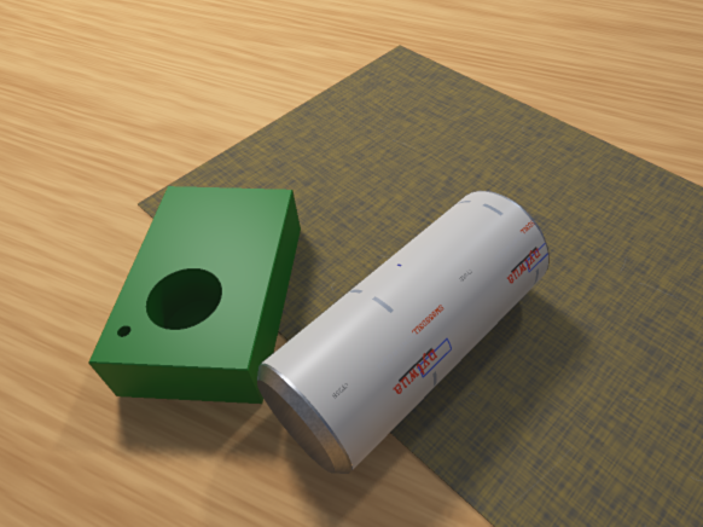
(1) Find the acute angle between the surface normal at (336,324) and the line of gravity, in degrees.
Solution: 20
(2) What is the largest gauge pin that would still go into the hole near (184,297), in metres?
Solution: 0.033
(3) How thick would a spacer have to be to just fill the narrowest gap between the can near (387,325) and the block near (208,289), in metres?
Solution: 0.004
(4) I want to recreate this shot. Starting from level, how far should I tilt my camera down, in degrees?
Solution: 51
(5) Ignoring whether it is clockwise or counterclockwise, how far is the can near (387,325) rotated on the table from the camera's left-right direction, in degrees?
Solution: 44
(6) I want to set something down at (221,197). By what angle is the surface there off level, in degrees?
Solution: 0
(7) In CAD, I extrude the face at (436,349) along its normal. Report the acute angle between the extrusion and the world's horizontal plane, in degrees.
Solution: 32
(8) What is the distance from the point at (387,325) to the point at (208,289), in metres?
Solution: 0.106
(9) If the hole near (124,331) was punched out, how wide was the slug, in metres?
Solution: 0.006
